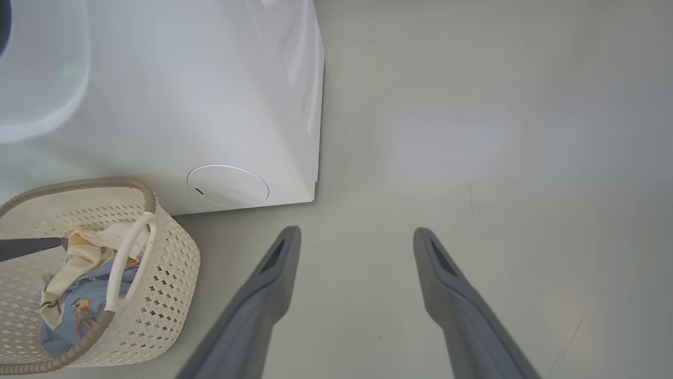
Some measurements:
(1) What's the range from the camera to the white washing machine @ 208,95? No need to be exact.
Solution: Roughly 262 mm.
(2) how far away is the spot at pixel 339,17 from the camera in this shot
No need to be exact.
Solution: It's 751 mm away.
(3) Next: the round service cover @ 228,186 or the spot at pixel 522,277, which is closer to the camera?
Solution: Looks like the spot at pixel 522,277.
